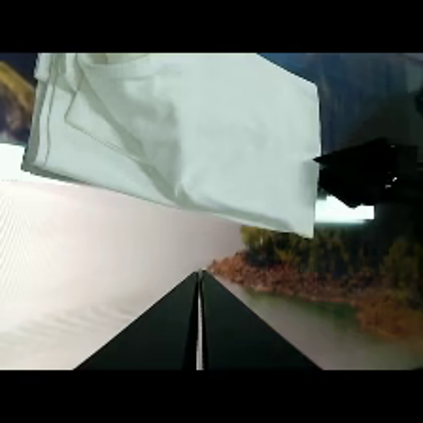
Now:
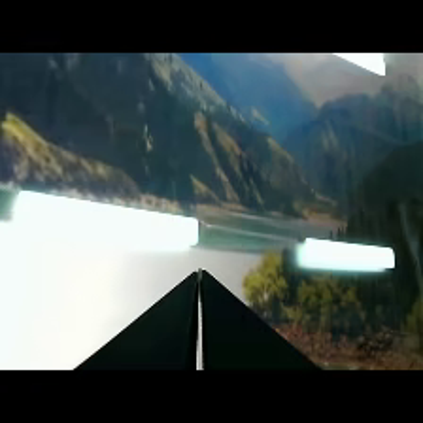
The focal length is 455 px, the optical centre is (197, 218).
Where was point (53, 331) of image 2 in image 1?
[38, 279]
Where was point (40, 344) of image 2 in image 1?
[25, 293]
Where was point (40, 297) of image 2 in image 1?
[23, 245]
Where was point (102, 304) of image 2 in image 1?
[89, 252]
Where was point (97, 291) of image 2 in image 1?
[82, 239]
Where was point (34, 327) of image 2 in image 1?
[18, 276]
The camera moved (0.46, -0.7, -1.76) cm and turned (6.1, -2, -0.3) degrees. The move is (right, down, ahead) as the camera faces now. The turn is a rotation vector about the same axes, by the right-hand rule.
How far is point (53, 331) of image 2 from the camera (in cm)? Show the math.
Match in image 1: (38, 279)
Lens distortion: small
Corrected for the turn = (38, 279) rotated by (-6.1, 2, 0.3) degrees = (52, 327)
Disparity in y = 327 - 331 = -4 px, too small to triangulate
Estimated depth ≈ 41.3 cm
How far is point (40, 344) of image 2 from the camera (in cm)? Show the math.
Match in image 1: (25, 293)
Lens distortion: small
Corrected for the turn = (25, 293) rotated by (-6.1, 2, 0.3) degrees = (39, 342)
Disparity in y = 342 - 344 = -2 px, too small to triangulate
Estimated depth ≈ 40.6 cm
